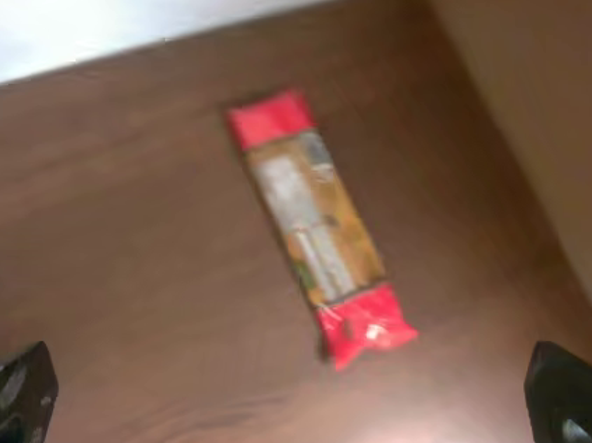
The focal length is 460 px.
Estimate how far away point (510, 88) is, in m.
0.547
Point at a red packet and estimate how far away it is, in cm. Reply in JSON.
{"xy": [321, 246], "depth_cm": 46.1}
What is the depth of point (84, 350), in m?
0.432
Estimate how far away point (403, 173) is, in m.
0.539
